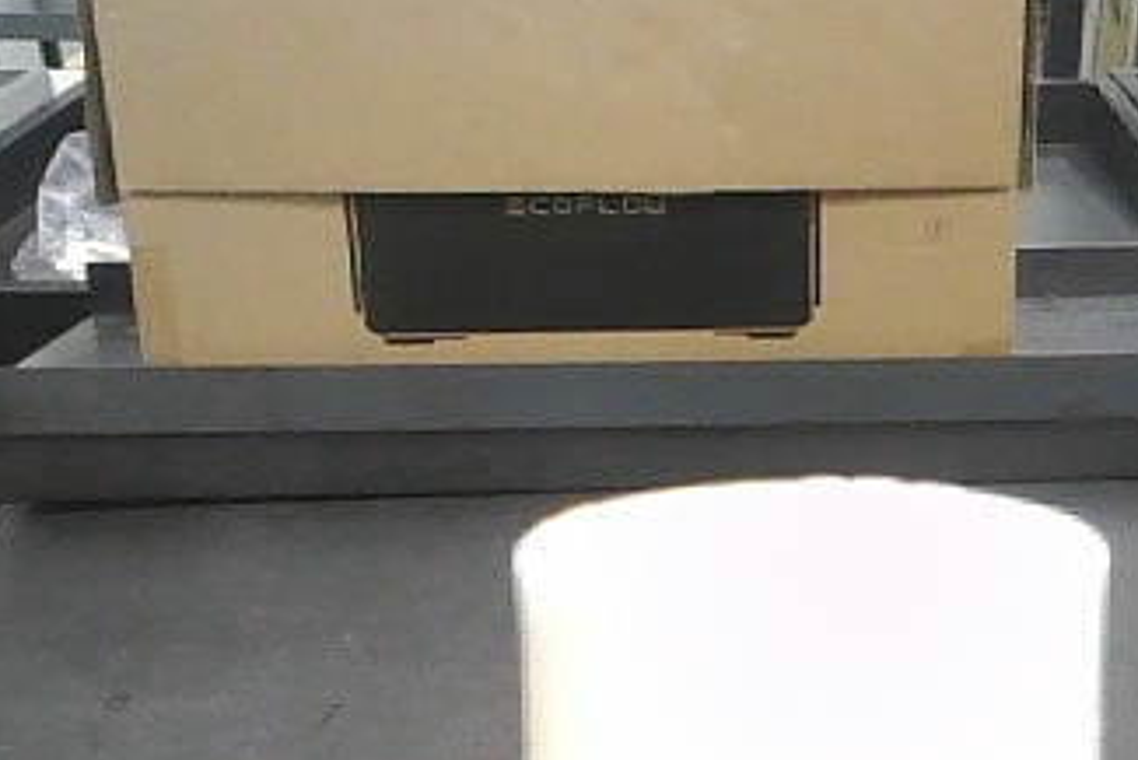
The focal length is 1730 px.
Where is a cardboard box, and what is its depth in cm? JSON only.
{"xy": [411, 141], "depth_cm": 87.6}
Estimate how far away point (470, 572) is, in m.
0.86
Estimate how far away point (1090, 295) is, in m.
1.20
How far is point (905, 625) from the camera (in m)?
0.09
